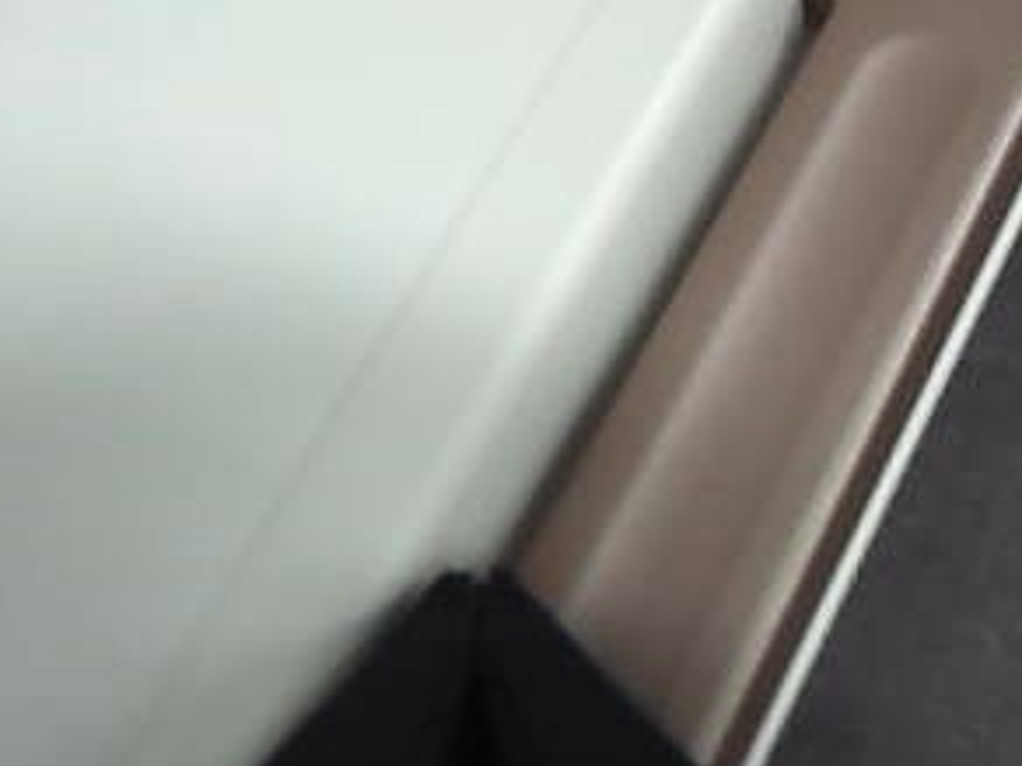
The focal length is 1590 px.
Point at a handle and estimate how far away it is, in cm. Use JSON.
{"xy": [694, 529], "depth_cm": 14.2}
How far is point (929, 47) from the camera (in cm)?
16.2
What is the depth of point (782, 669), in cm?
14.1
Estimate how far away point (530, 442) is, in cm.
14.8
